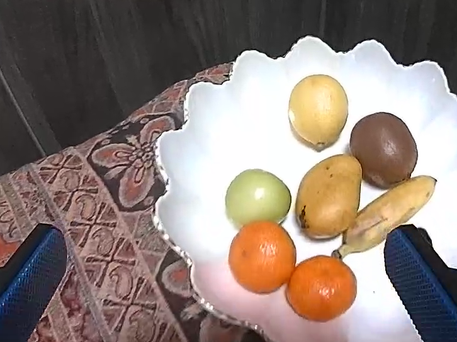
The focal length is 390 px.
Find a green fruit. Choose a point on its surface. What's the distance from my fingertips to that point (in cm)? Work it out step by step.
Where the fingertips would meet: pixel (225, 218), depth ≈ 13.1 cm
Green fruit: pixel (255, 196), depth ≈ 26.6 cm
Ahead = object depth − fingertip depth = 26.6 − 13.1 = 13.5 cm
Right of the fingertips ≈ 2.1 cm
Down from the fingertips ≈ 2.1 cm
Distance = √(ahead² + right² + down²) = √(13.5² + 2.1² + 2.1²) = 13.8 cm
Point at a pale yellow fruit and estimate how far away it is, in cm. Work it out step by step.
Pixel: (318, 102)
Opposite edges: (318, 75), (318, 149)
Size in the image = 149 − 75 = 74 px
True size ≈ 6.6 cm
Depth = focal length × true size / size in the image = 390 × 6.6 / 74 = 34.8 cm
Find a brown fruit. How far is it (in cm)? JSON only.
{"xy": [381, 142], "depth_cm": 28.9}
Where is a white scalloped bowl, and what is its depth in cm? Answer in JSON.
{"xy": [235, 128], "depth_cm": 33.6}
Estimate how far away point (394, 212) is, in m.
0.264
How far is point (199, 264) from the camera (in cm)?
23.0
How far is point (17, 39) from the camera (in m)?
0.333
